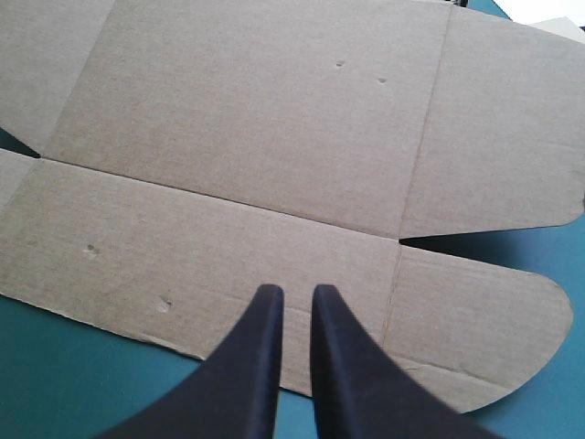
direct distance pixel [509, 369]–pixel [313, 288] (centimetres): 11
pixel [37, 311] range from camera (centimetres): 29
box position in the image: [275, 155]
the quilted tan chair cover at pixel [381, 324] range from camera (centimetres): Not in view
